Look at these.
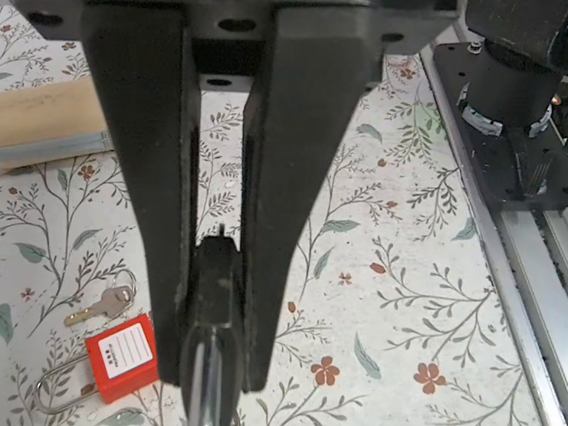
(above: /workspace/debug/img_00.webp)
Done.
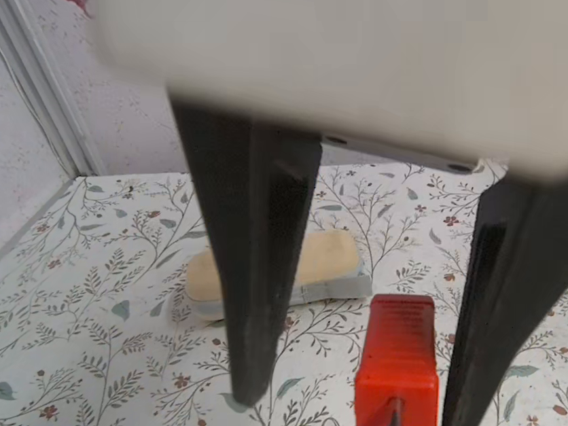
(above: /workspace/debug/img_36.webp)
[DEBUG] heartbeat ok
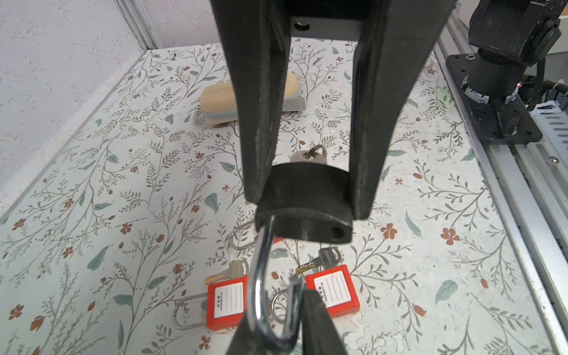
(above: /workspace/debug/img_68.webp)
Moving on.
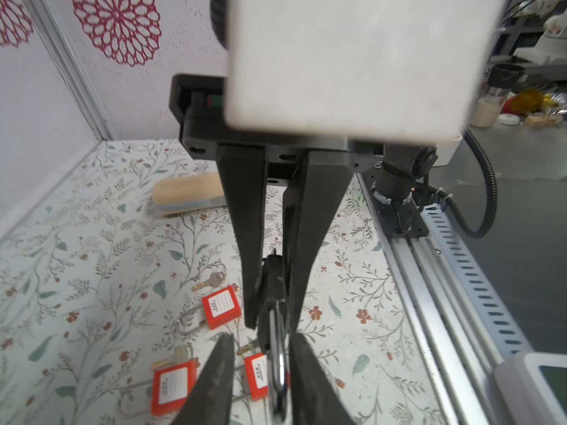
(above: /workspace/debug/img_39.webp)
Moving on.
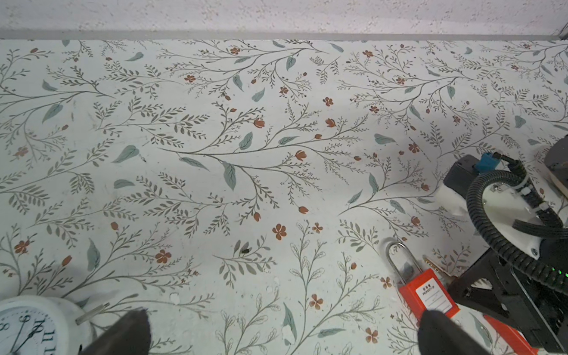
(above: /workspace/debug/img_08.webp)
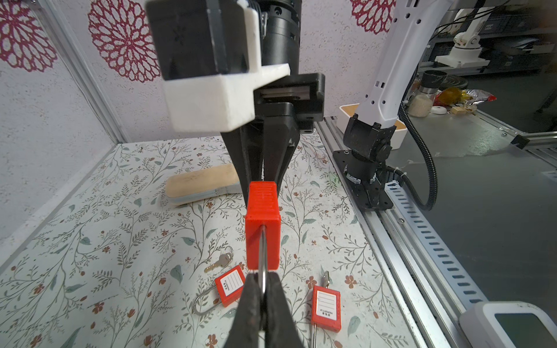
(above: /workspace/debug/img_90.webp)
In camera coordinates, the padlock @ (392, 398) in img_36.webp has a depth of 10.2 centimetres.
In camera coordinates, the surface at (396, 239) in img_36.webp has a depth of 52.8 centimetres.
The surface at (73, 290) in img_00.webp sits 37.2 centimetres from the camera.
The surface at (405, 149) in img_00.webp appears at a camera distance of 47.4 centimetres.
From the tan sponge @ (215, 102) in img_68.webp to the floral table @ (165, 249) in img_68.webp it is 23.1 centimetres.
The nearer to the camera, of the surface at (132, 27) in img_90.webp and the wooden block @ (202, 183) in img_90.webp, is the wooden block @ (202, 183) in img_90.webp.
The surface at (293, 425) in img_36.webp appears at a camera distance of 36.7 centimetres.
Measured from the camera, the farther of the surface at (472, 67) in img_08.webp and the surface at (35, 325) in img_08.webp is the surface at (472, 67) in img_08.webp.
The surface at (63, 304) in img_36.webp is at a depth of 55.9 centimetres.
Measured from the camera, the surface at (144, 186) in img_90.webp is 52.4 centimetres away.
